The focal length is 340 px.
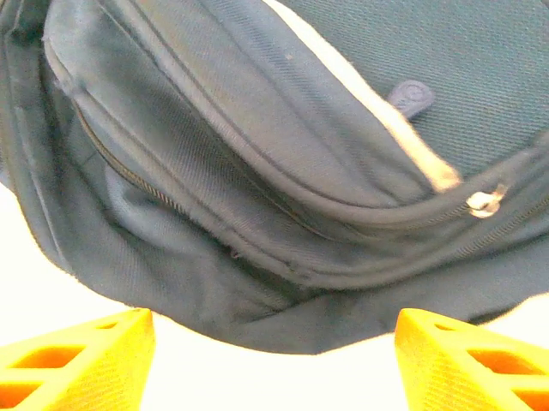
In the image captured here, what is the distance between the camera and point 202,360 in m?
0.205

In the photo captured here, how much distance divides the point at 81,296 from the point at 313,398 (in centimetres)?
15.8

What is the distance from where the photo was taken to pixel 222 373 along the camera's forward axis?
0.203m

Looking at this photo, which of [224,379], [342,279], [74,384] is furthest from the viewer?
[224,379]

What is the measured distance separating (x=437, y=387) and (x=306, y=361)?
0.458 feet

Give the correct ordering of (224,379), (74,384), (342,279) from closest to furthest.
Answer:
(74,384) → (342,279) → (224,379)

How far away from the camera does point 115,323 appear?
81 mm

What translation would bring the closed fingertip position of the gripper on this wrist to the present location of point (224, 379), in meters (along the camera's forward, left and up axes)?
(0.109, 0.030, -0.073)

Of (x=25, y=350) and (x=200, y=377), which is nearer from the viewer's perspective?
(x=25, y=350)

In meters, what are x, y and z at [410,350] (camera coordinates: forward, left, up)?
(0.085, -0.035, -0.038)

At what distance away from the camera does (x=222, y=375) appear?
0.203m

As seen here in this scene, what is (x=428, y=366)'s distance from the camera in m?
0.076

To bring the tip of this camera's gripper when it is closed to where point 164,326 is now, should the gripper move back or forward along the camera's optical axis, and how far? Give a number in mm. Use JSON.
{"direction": "forward", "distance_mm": 115}

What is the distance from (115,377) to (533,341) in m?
0.222

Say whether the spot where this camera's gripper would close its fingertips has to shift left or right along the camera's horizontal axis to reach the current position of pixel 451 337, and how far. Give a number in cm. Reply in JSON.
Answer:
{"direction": "right", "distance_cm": 3.9}

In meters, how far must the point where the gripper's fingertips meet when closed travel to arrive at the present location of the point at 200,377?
0.139

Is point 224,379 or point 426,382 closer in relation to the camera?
point 426,382

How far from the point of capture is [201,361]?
0.671ft

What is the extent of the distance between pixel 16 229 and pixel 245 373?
0.584 feet

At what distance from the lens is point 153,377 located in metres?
0.206

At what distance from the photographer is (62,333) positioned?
0.075m

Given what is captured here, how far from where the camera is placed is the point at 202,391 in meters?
0.203

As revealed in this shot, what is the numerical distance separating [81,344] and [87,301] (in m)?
0.166

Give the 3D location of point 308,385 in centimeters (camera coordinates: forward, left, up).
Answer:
(19.9, -2.1, -10.8)

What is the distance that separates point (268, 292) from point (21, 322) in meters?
0.173

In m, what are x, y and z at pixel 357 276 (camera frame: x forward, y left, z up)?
(0.147, -0.037, -0.032)
